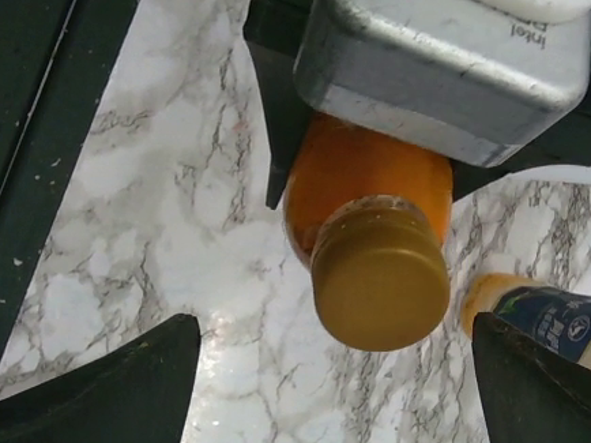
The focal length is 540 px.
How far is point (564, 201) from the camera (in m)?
0.491
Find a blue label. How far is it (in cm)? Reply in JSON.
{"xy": [561, 321], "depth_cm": 35.0}
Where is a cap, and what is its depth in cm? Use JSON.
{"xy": [380, 274], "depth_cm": 14.7}
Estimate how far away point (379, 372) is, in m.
0.444
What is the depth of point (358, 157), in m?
0.172
